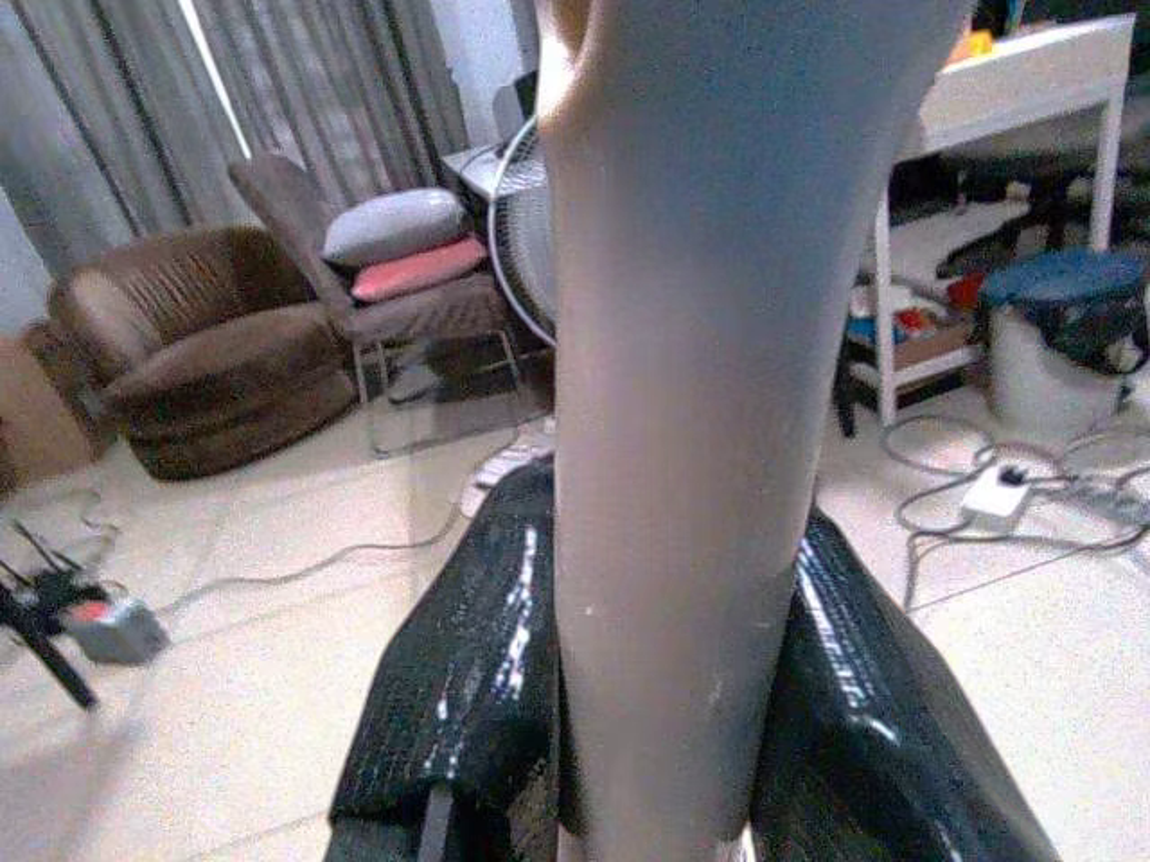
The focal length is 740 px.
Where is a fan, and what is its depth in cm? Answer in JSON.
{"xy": [516, 214], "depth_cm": 101.2}
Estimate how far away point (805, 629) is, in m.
0.06
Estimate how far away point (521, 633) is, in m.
0.06
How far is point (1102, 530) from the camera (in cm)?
107.3
